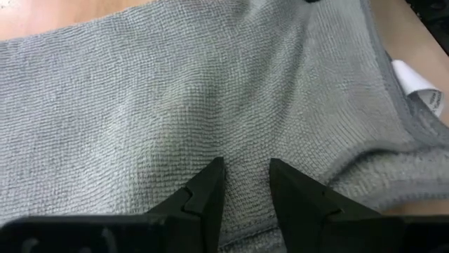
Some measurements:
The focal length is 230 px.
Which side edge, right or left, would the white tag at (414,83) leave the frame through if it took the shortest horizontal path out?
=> right
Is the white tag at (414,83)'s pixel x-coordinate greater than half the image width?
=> yes
